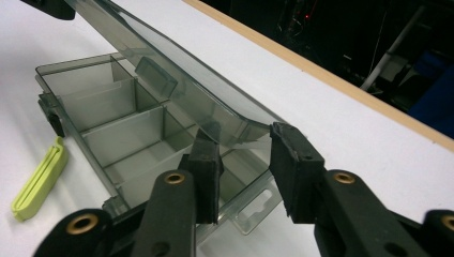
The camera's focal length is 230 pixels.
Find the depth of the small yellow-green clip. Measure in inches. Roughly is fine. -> Close to 6 inches.
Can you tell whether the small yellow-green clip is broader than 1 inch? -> Nope.
